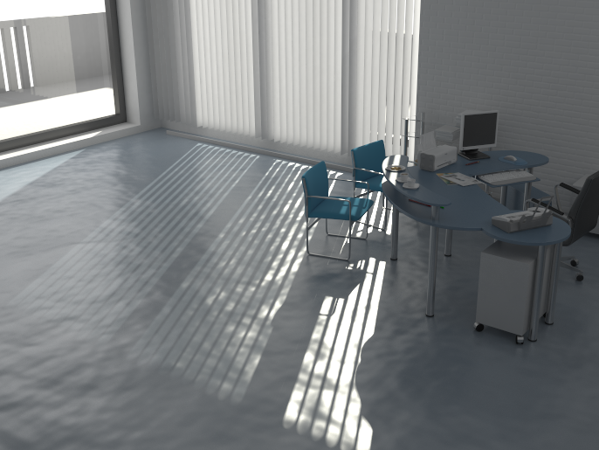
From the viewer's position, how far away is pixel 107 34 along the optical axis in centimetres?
1042

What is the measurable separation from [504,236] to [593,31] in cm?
292

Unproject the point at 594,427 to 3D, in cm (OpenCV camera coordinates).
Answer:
(169, 116, 434)

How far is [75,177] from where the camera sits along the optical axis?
8868mm

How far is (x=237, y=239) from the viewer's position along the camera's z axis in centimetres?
708

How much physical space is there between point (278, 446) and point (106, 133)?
22.8 ft

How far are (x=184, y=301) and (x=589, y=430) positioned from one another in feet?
10.0

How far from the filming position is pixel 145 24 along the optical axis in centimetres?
1045

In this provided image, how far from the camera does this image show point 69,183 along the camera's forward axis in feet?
28.4

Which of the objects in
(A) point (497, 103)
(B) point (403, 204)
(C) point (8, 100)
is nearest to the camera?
(B) point (403, 204)

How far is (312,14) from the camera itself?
29.2ft

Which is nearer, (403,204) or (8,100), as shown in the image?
(403,204)

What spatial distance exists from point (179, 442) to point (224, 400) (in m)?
0.45

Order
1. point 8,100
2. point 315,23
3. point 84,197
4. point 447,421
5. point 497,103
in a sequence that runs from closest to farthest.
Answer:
point 447,421 → point 497,103 → point 84,197 → point 315,23 → point 8,100

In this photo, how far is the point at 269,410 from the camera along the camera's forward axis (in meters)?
4.58

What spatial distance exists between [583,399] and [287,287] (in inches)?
96.1

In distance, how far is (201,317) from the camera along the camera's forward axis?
5.69 metres

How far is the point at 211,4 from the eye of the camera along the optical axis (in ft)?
31.8

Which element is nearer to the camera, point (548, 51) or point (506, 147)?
point (548, 51)

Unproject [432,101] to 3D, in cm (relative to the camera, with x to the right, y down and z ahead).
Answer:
(141, -130, 811)

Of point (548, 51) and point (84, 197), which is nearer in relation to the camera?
point (548, 51)

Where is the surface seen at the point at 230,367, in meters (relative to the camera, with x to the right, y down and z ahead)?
(-0.44, 0.92, 5.04)

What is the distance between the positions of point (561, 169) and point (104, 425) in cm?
502
